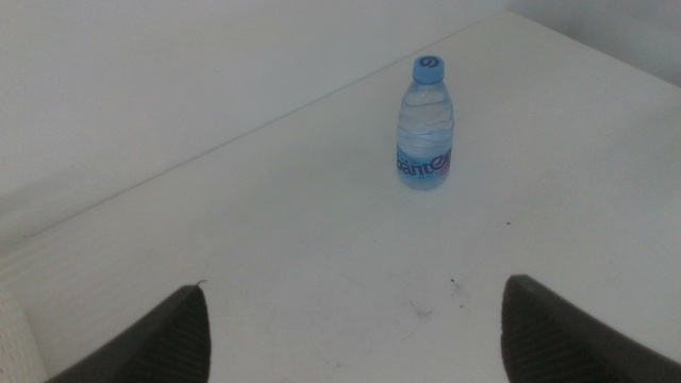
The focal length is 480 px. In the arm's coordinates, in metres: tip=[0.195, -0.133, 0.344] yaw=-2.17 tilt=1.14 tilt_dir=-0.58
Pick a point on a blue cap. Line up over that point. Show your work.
Blue cap: at (429, 64)
Where the gripper would land: below the image
Offset right in the image ≈ 0.081 m
Offset up in the image ≈ 0.362 m
Image right, in the arm's axes = (cos(yaw), sin(yaw)) = (cos(-2.17), sin(-2.17)) = (-0.564, -0.826)
Image up, in the arm's axes = (-sin(yaw), cos(yaw)) = (0.826, -0.564)
Move = offset right × image right + offset up × image up = 0.081 × (-0.564, -0.826) + 0.362 × (0.826, -0.564) = (0.253, -0.271) m
Target = tip + move = (0.195, -0.133) + (0.253, -0.271) = (0.448, -0.404) m
Length of the move = √(0.253² + (-0.271)²) = 0.371 m
Lined up to begin with (within 0.02 m)? 0.371 ≥ 0.02, so no
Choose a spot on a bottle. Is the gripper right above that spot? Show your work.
Bottle: at (427, 112)
Where the gripper would land: below the image
Offset right in the image ≈ 0.079 m
Offset up in the image ≈ 0.347 m
Image right, in the arm's axes = (cos(yaw), sin(yaw)) = (cos(-2.17), sin(-2.17)) = (-0.564, -0.826)
Image up, in the arm's axes = (-sin(yaw), cos(yaw)) = (0.826, -0.564)
Move = offset right × image right + offset up × image up = 0.079 × (-0.564, -0.826) + 0.347 × (0.826, -0.564) = (0.242, -0.261) m
Target = tip + move = (0.195, -0.133) + (0.242, -0.261) = (0.437, -0.394) m
Length of the move = √(0.242² + (-0.261)²) = 0.356 m
Lined up (within 0.02 m)? 0.356 ≥ 0.02, so no
